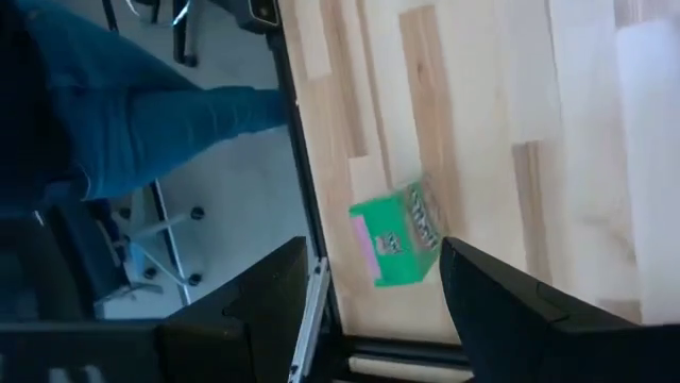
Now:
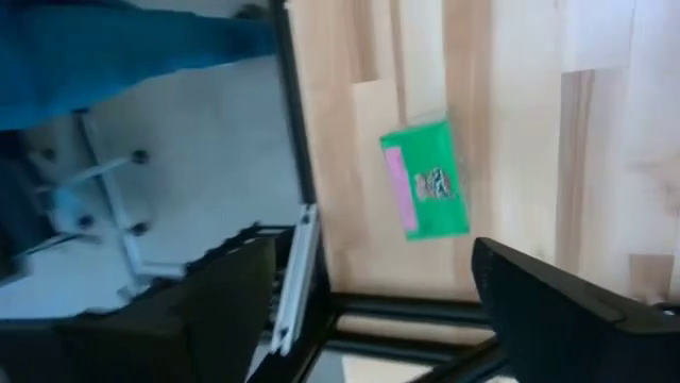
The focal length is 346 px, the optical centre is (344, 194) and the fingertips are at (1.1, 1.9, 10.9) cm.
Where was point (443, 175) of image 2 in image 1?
[395, 236]
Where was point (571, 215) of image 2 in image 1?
[539, 265]
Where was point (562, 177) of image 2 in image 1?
[526, 231]
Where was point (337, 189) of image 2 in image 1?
[341, 245]
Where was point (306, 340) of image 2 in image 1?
[315, 377]
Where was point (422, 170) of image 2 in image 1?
[380, 233]
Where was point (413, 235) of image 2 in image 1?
[380, 283]
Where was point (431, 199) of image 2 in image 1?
[388, 254]
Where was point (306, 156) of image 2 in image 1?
[317, 218]
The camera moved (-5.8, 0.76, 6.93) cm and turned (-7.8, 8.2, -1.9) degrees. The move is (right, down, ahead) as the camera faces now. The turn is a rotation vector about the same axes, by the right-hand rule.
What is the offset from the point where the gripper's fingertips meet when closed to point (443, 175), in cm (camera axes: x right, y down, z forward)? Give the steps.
In image 1: (395, 236)
Lens distortion: small
Without the rotation = (395, 236) rotated by (7.8, -8.2, 1.9) degrees = (344, 189)
Parallax in x = 344 - 443 = -99 px
Pixels from centre = 344 - 344 = 0 px
Depth = (focal length × move right - pixels from centre × move ahead) / parallax = (346 × (-5.8) - 0 × 6.93) / (-99) = (-2006.8 - 0) / (-99) = -2006.8 / (-99) = 20.3 cm
Right of the camera = (x - centre x) × depth / focal length = (443 - 344) × 20.3 / 346 = 5.8 cm
Down from the camera = (y - centre y) × depth / focal length = (175 - 194) × 20.3 / 346 = -1.1 cm
Offset = (right, down, depth) - fingertips = (5.8, -1.1, 20.3) - (1.1, 1.9, 10.9) = (4.7, -3.0, 9.4) cm
Would closing now pinch that exact spot? no
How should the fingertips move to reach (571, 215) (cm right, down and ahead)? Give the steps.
In image 1: (539, 265)
Lens distortion: small
Without the rotation = (539, 265) rotated by (7.8, -8.2, 1.9) degrees = (474, 219)
Parallax in x = 474 - 571 = -97 px
Pixels from centre = 474 - 344 = 130 px
Depth = (focal length × move right - pixels from centre × move ahead) / parallax = (346 × (-5.8) - 130 × 6.93) / (-97) = (-2006.8 - 900.9) / (-97) = -2907.7 / (-97) = 30.0 cm
Right of the camera ≈ 19.9 cm
Down from the camera ≈ 1.8 cm
Offset = (right, down, depth) - fingertips = (19.9, 1.8, 30.0) - (1.1, 1.9, 10.9) = (18.8, -0.1, 19.1) cm
Would closing now pinch that exact spot? no
